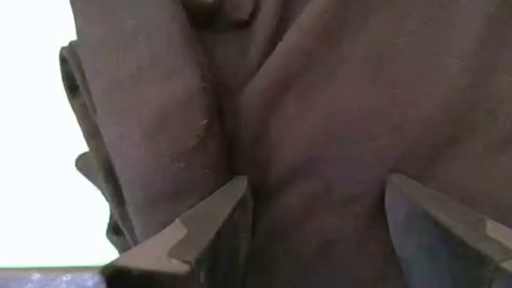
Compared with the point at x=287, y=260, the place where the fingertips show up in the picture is higher.
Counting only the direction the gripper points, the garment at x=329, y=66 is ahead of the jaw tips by 2.5 cm.
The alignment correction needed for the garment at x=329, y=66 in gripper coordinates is 0.5 cm to the right and 3.7 cm up.
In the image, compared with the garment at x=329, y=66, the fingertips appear lower.
